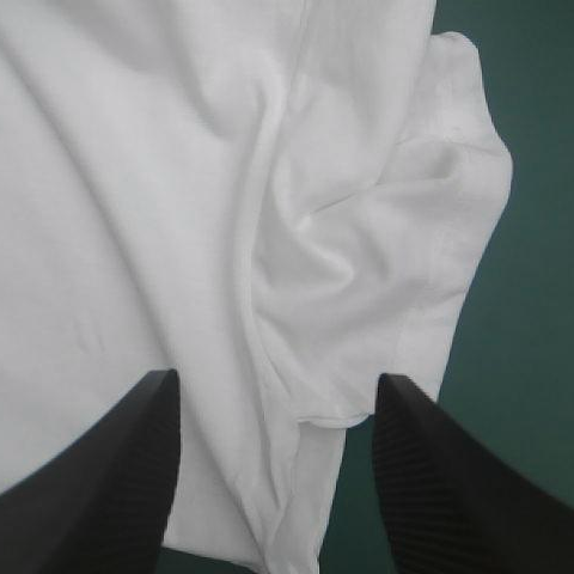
pointing at the T-shirt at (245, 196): required horizontal and vertical move
In centimetres, please. 1.3 cm to the left and 0.6 cm up, then it's aligned.
How far ahead of the fingertips is the T-shirt, measured along the gripper's pointing direction, in centimetres? 15.4 cm forward.
